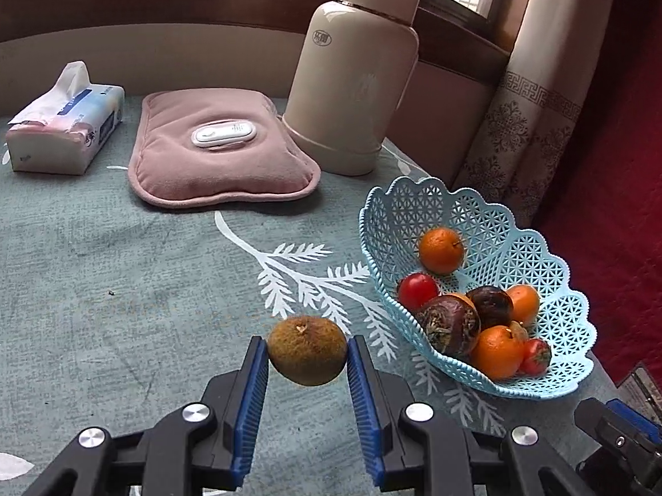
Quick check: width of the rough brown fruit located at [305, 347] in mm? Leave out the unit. 26
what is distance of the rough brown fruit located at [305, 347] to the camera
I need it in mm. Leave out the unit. 112
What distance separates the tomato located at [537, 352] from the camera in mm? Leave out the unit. 200
